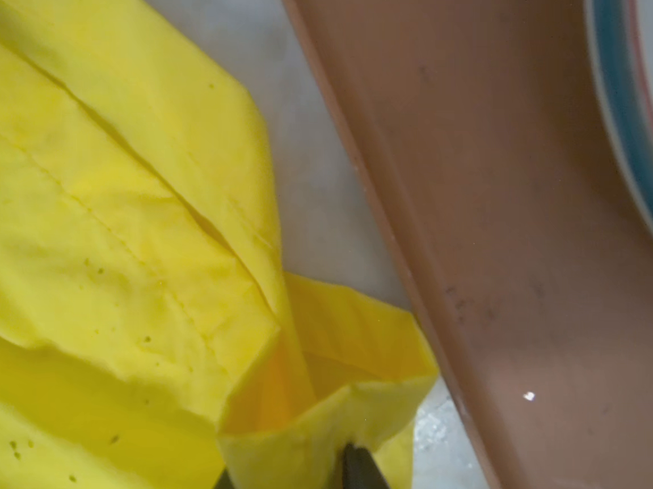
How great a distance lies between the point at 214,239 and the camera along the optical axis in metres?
0.117

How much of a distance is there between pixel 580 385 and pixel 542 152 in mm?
61

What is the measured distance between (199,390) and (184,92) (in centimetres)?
8.9

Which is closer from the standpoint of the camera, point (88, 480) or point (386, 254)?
point (386, 254)

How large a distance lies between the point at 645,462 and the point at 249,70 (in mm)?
149

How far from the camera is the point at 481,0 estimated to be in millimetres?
95

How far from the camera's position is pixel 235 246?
0.378 feet

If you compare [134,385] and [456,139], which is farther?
[134,385]

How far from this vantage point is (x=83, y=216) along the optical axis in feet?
0.389

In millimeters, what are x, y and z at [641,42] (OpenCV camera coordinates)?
(61, -37, 77)

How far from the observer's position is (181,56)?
0.347ft

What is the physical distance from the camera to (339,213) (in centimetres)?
11.3

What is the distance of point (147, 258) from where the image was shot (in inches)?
4.67

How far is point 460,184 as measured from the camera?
0.347 ft

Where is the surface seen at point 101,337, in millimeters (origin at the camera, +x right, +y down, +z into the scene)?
(-77, 30, 127)

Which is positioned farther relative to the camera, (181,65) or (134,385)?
(134,385)

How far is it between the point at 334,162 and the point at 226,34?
0.152 feet

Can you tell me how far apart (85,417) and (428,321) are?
0.402 ft

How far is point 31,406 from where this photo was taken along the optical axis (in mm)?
133

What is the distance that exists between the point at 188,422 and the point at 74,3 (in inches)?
5.06

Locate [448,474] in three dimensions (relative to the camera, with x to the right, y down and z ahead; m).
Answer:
(0.038, 0.068, 0.126)
